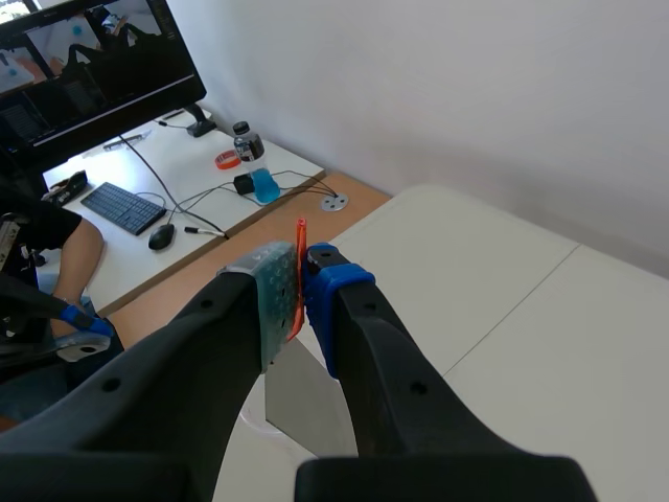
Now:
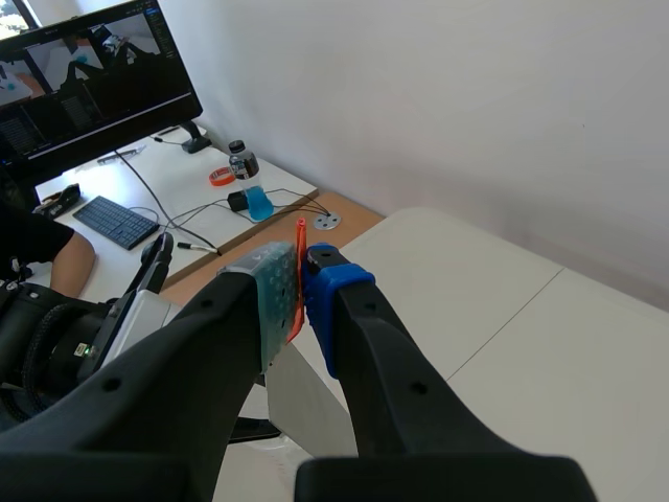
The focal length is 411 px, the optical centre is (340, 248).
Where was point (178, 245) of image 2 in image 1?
[185, 229]
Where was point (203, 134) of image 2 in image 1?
[208, 117]
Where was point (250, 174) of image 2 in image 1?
[255, 156]
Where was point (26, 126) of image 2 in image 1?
[30, 112]
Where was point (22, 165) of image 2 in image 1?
[28, 152]
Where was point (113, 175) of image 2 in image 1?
[119, 160]
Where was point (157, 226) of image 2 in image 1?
[164, 211]
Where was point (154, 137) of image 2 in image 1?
[158, 121]
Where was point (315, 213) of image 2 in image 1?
[322, 195]
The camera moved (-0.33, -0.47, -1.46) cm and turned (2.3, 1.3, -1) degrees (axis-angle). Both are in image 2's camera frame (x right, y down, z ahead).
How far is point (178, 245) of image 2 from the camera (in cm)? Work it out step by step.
Same point in image 1: (185, 229)
Lens distortion: small
Corrected for the turn = (185, 229) rotated by (-2.3, -1.3, 1) degrees = (175, 243)
Parallax in x = 175 - 178 = -3 px, too small to triangulate
Estimated depth ≈ 112.8 cm
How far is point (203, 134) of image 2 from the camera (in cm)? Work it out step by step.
Same point in image 1: (208, 117)
Lens distortion: small
Corrected for the turn = (208, 117) rotated by (-2.3, -1.3, 1) degrees = (201, 132)
Parallax in x = 201 - 203 = -2 px, too small to triangulate
Estimated depth ≈ 173.3 cm
